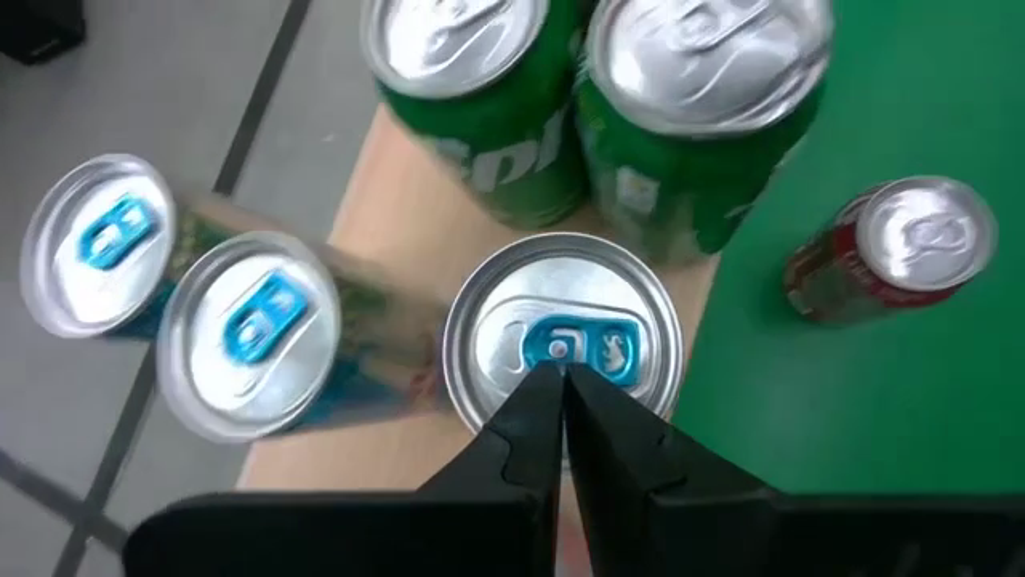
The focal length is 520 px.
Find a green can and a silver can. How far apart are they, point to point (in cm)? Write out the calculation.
Green can: pixel (702, 69), depth ≈ 12.0 cm
Silver can: pixel (905, 246), depth ≈ 23.8 cm
Offset in the image plane ≈ 14.1 cm
Depth offset = 23.8 - 12.0 = 11.8 cm
Total distance = sqrt(offset in the image plane^2 + depth offset^2) = sqrt(14.1^2 + 11.8^2) = 18.4 cm
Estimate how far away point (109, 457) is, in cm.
143.5
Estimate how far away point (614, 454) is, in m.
0.07
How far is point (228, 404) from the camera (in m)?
0.12
